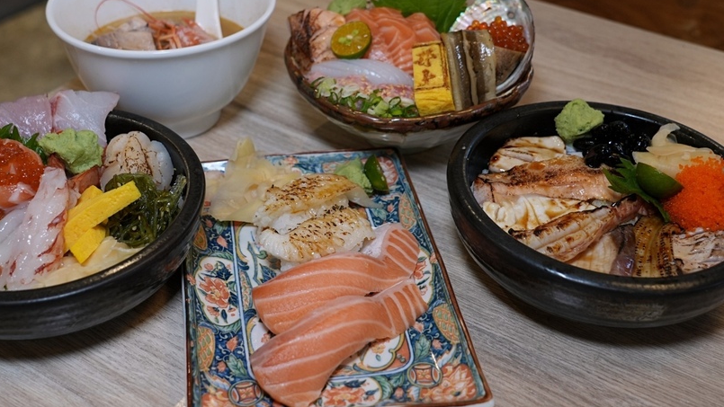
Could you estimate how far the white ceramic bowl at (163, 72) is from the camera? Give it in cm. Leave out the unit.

69.6

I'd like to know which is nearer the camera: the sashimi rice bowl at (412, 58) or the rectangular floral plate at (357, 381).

rectangular floral plate

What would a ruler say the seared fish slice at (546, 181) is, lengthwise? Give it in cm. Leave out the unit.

7.9

